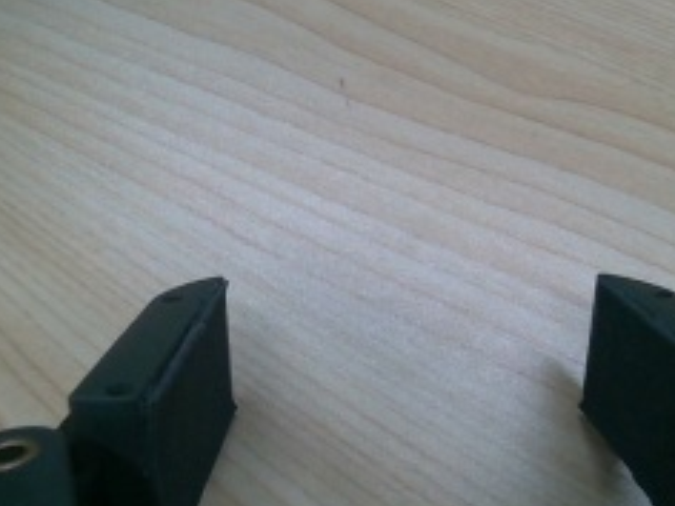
From where the picture was taken, the surface at (238,370) is about 4.4 inches away.
In camera coordinates, the surface at (413,107) has a depth of 5.7 inches.
The segment joining the surface at (238,370) and the surface at (413,107) has a length of 2.9 inches.
By my estimate, the surface at (301,32) is 6.3 inches from the camera.
Straight-line distance, the surface at (301,32) to the surface at (387,92): 1.2 inches.
Between the surface at (24,307) and the surface at (387,92), the lens is nearest to the surface at (24,307).
